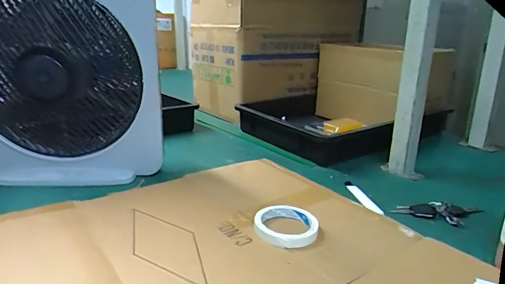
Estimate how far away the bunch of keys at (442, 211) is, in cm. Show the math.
Edge pixels: (390, 211), (483, 211)
True size: about 16.2 cm
Size in the image = 483 - 390 = 93 px
Focal length: about 380 px
Distance from the camera = focal length * true size / size in the image = 380 * 16.2 / 93 = 66.2 cm
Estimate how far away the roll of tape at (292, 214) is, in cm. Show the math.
Edge pixels: (253, 226), (319, 226)
True size: about 10.0 cm
Size in the image = 319 - 253 = 66 px
Distance from the camera = focal length * true size / size in the image = 380 * 10.0 / 66 = 57.6 cm
